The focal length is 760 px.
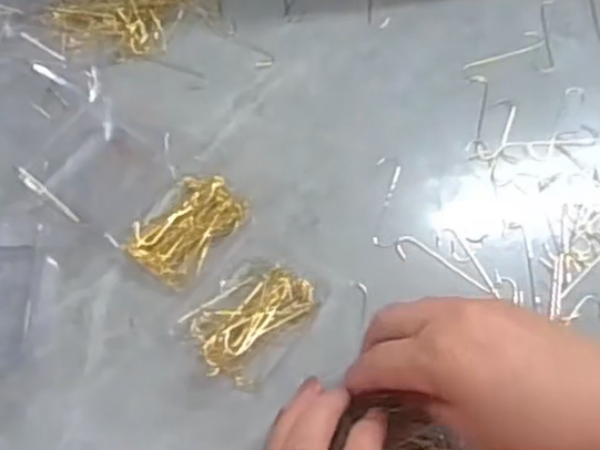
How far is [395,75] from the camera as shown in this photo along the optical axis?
19.96 inches

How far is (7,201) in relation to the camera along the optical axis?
0.457m

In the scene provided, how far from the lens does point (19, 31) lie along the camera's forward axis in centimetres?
50.5

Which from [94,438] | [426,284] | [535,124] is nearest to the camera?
[94,438]

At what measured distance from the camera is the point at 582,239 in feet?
1.482

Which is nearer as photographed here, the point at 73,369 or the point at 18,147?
the point at 73,369

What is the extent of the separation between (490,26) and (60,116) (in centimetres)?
29.9

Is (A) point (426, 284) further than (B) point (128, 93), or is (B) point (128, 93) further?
(B) point (128, 93)

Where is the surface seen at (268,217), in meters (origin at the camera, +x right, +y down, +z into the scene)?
(-0.019, -0.004, 0.450)

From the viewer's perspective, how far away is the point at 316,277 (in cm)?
43.5

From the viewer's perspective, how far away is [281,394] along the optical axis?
40.3 centimetres

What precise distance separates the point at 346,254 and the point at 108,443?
16.8 centimetres

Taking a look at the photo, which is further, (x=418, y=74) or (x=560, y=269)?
(x=418, y=74)

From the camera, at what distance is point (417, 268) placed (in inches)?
17.24

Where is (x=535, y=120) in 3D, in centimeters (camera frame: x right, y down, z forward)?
(15.1, -6.7, 49.1)

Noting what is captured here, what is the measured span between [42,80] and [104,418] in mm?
232

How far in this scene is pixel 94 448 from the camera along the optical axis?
1.279 feet

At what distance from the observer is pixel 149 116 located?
48.5 centimetres

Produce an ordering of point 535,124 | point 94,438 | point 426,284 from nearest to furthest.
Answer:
1. point 94,438
2. point 426,284
3. point 535,124

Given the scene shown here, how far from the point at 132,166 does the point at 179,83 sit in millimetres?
70

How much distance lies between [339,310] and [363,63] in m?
0.181

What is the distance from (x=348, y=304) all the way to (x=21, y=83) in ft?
0.854

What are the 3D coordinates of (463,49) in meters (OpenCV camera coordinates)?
(0.111, -0.120, 0.519)
